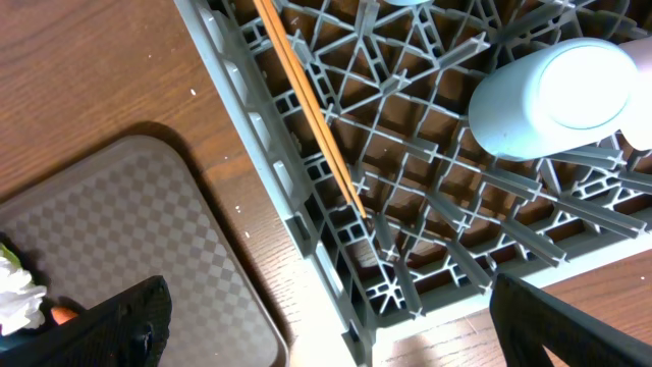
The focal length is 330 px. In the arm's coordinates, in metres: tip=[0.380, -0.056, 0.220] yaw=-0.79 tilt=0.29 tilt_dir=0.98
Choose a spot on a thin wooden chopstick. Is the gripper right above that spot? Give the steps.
Thin wooden chopstick: pixel (338, 174)
Spot straight below the gripper: (337, 187)
Error right in the picture: about 0.001 m
Error up in the picture: about 0.011 m
Picture right, in the arm's axes = (cos(yaw), sin(yaw)) = (cos(-0.79), sin(-0.79)) = (0.704, -0.710)
Picture up, in the arm's axes = (-sin(yaw), cos(yaw)) = (0.710, 0.704)
Move = error right * picture right + error up * picture up = 0.001 * (0.704, -0.710) + 0.011 * (0.710, 0.704) = (0.009, 0.007) m
New position = tip + move = (0.380, -0.056) + (0.009, 0.007) = (0.389, -0.049) m
Length of the move = sqrt(0.009^2 + 0.007^2) = 0.011 m
Lined up (within 0.02 m)? 0.011 < 0.02, so yes
